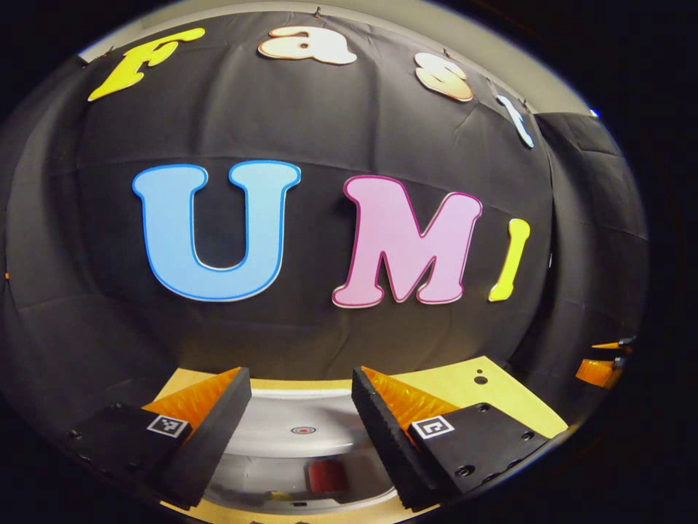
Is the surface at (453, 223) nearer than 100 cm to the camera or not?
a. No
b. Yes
b
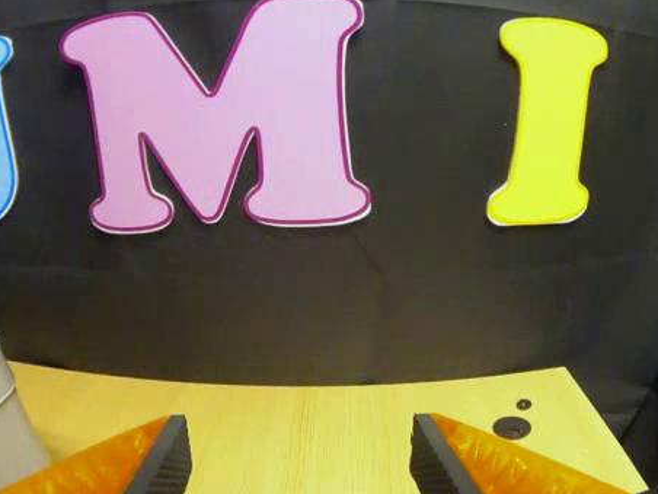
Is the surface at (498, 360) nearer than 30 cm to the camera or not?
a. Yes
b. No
b
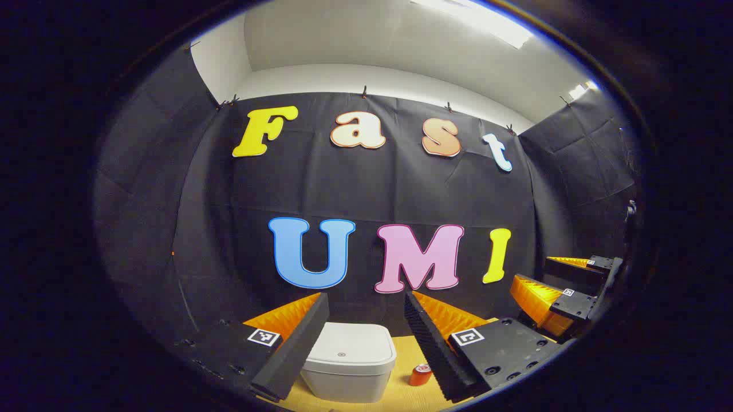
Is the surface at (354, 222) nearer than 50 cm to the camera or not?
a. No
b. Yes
a
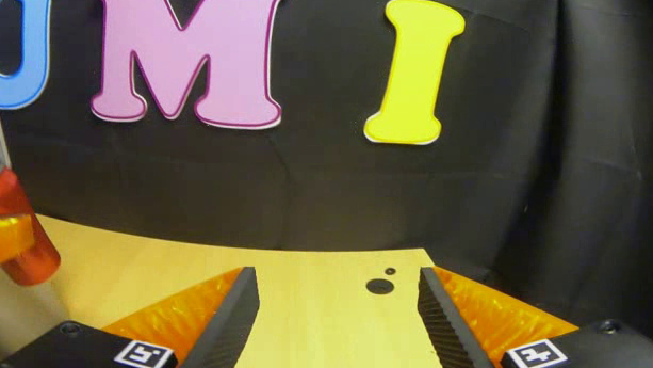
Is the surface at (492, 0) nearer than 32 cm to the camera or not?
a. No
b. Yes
a
